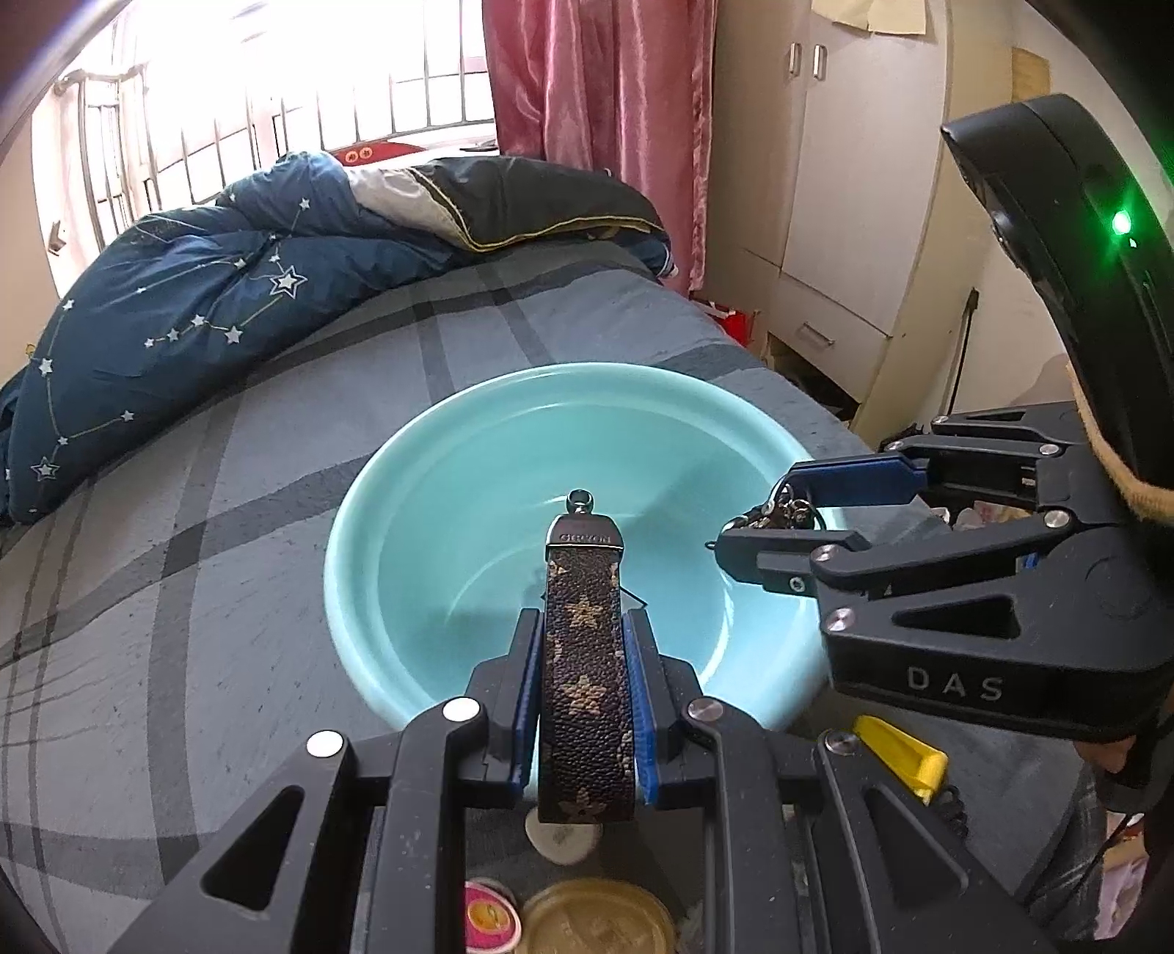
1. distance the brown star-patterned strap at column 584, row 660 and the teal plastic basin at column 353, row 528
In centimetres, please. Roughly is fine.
17 centimetres.
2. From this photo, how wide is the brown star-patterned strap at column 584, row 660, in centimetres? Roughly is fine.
2 centimetres.
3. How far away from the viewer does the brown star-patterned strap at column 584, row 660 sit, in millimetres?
100 millimetres.
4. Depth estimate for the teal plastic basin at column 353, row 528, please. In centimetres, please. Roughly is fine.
22 centimetres.
